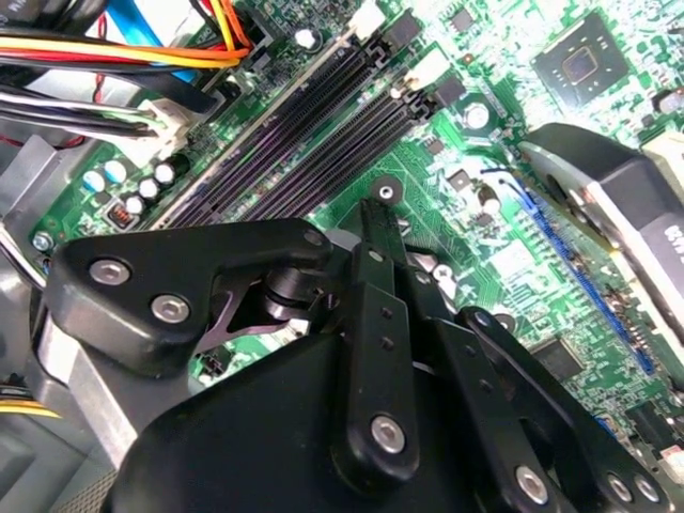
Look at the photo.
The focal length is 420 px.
1. Given 0.2 m, is the point at (674, 121) nearer the camera than that?
yes
2. How much farther away does the point at (577, 50) sit than the point at (586, 164), in m?
about 0.042 m
3. What's the z-distance of the point at (356, 138) from the camera, in m?
about 0.140 m
